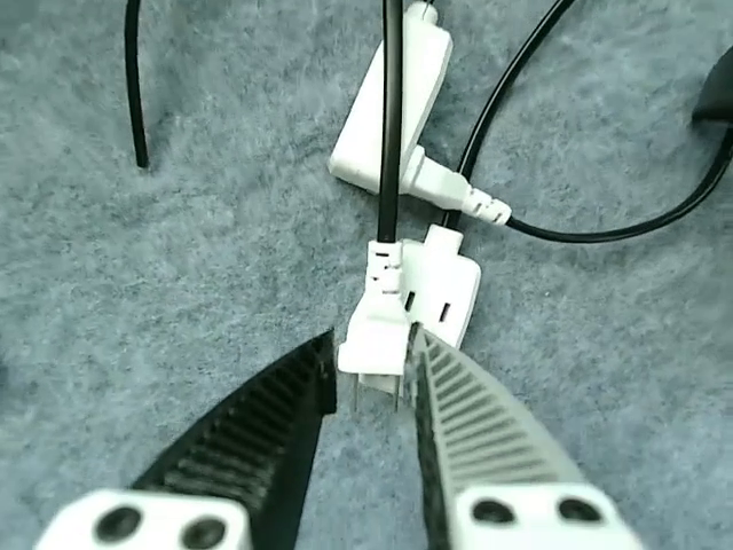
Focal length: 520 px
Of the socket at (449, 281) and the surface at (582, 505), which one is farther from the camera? My answer is the socket at (449, 281).
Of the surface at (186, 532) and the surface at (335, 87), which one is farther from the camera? My answer is the surface at (335, 87).
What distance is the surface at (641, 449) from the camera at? 19.3 centimetres or so.
